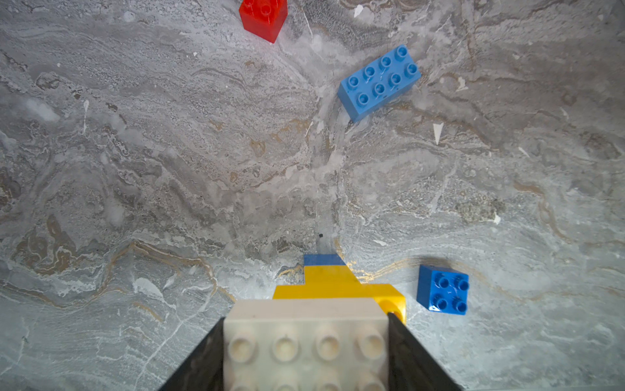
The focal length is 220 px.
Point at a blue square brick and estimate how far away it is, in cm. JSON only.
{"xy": [387, 78], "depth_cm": 18.6}
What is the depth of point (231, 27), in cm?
20.4
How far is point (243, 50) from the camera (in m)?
0.204
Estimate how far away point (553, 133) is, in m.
0.206
